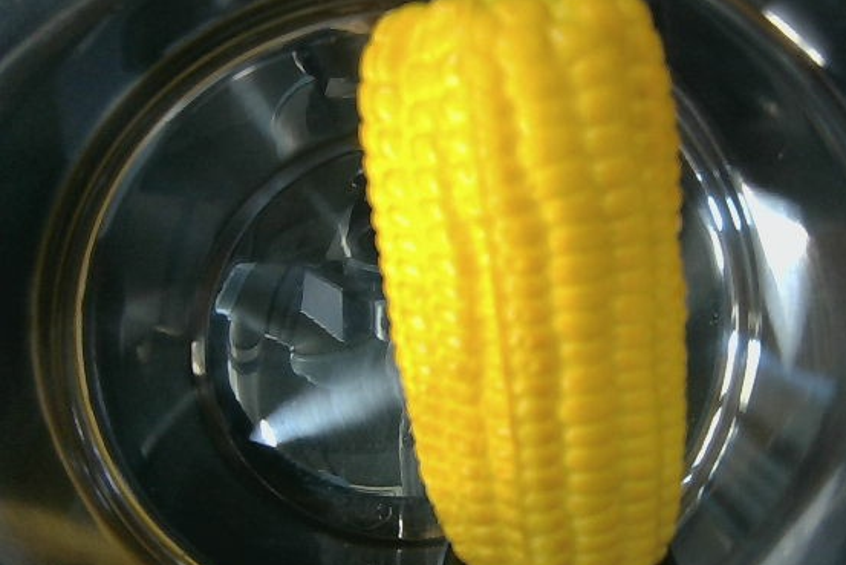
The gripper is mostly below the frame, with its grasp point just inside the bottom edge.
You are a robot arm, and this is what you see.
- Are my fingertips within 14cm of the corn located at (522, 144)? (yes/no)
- yes
